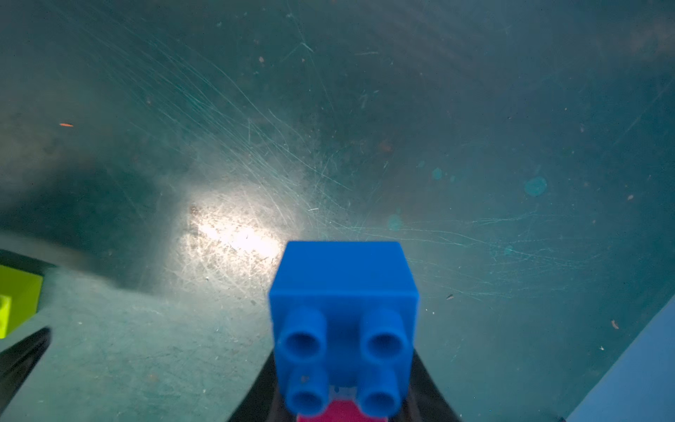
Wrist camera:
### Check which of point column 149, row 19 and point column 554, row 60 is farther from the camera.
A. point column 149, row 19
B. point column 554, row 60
B

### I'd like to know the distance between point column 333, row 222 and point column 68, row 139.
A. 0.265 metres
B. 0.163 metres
B

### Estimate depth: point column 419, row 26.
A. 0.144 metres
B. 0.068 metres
A

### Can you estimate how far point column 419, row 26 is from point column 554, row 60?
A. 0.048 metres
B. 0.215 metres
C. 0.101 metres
C

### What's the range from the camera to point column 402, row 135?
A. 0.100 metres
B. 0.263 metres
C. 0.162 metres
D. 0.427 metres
C

